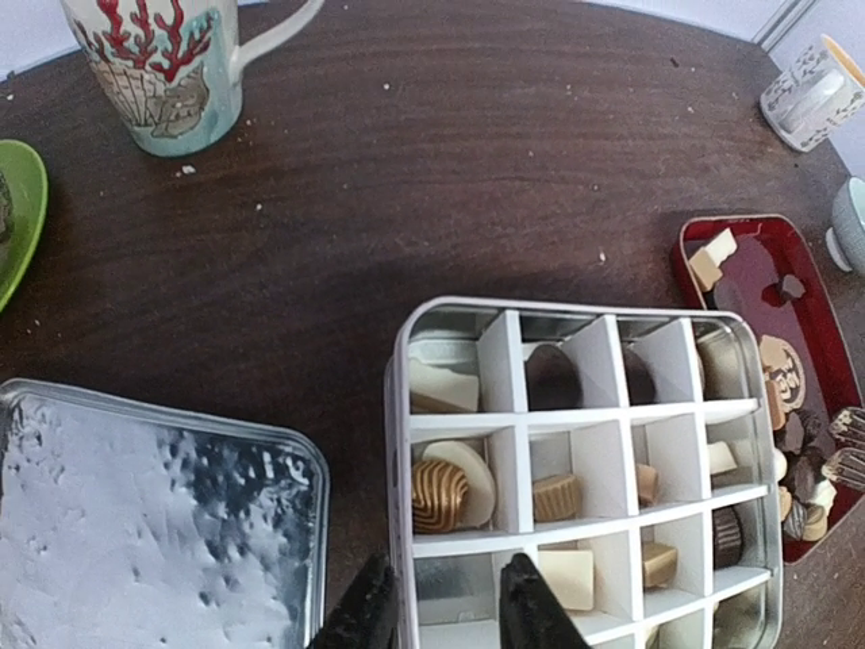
Was the camera aimed too far left to have the coral-patterned mug at pixel [156, 66] centred? no
Which way, right or left, would I slide the gripper in a photo edit to move it toward the silver lid at pixel [135, 526]? left
In a left-right flipped copy of this image, is the gripper to the right or left of the coral-patterned mug at pixel [156, 66]? left
